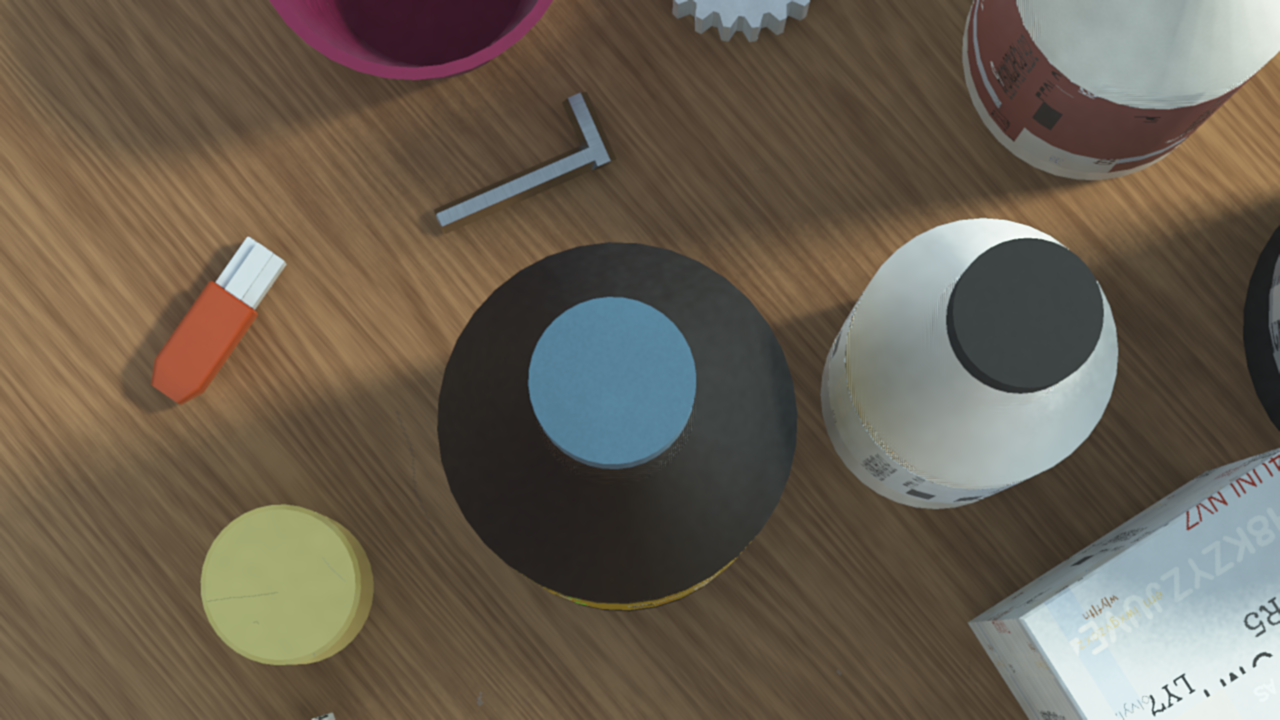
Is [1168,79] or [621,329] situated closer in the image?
[621,329]

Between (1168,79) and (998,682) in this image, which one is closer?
(1168,79)

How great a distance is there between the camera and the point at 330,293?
0.945 m

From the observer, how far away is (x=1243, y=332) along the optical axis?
94.3 centimetres

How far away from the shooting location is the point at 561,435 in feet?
2.102

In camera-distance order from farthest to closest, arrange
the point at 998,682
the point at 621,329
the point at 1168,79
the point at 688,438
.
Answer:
the point at 998,682
the point at 1168,79
the point at 688,438
the point at 621,329

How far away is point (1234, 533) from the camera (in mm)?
810

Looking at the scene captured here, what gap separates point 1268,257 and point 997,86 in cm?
8.8

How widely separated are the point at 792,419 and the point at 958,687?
0.669 feet

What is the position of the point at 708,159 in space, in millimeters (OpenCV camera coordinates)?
(18, -53, 948)

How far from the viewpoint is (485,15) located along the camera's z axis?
94.7 centimetres

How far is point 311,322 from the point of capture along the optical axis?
94.5cm

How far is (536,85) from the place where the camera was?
3.116ft

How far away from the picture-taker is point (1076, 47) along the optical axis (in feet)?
2.624

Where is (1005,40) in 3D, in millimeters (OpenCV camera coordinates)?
(87, -76, 859)

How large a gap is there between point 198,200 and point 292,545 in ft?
0.350

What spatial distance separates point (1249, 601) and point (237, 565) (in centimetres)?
25.3
